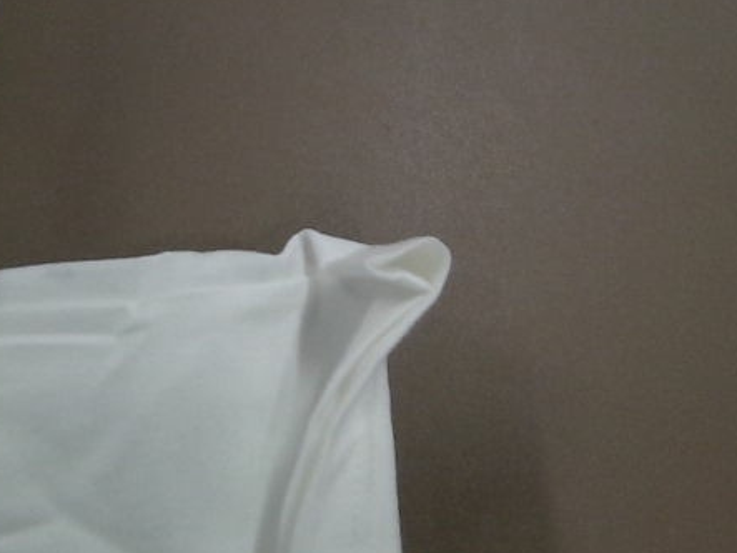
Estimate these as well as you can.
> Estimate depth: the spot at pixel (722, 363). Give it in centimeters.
20.3 cm from the camera.
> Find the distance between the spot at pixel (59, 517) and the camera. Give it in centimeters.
It's roughly 15.5 cm from the lens.
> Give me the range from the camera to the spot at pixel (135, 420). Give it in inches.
That's 6.4 in.
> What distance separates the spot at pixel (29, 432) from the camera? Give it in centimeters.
Looks like 15.8 cm.
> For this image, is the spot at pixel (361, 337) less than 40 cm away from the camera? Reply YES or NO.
YES
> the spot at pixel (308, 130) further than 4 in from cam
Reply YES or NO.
YES
